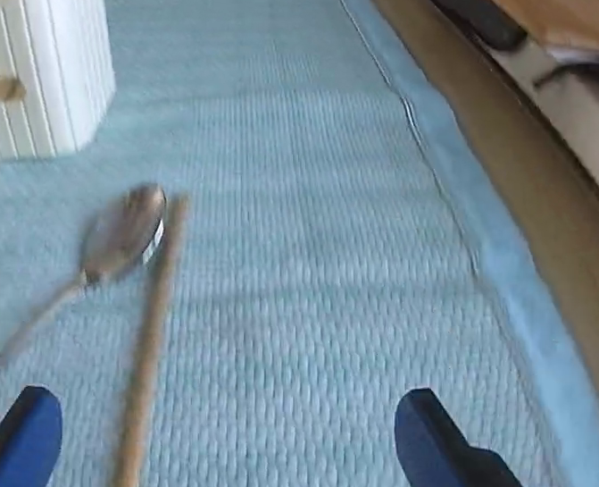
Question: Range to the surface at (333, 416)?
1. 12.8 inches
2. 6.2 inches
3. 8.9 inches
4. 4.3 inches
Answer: 3

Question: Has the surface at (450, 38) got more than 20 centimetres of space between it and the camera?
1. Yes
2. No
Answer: 1

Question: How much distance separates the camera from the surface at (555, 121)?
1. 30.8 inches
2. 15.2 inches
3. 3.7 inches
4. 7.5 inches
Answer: 2

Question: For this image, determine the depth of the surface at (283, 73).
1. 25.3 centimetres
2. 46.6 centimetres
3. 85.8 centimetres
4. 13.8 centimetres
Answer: 2

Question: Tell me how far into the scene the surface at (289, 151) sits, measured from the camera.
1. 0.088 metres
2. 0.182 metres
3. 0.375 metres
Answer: 3

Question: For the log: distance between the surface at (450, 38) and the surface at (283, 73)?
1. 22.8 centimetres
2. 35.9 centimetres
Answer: 1

